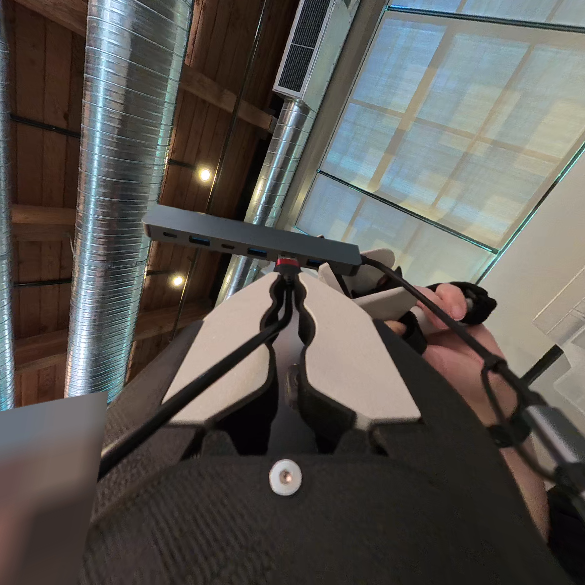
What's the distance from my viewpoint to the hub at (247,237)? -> Around 6.5 in
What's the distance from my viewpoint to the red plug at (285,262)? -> Around 6.2 in
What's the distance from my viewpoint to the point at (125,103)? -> Around 55.7 in
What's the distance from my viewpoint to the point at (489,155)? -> Around 89.7 in
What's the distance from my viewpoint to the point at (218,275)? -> Around 147.2 in
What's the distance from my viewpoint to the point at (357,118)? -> Around 111.5 in
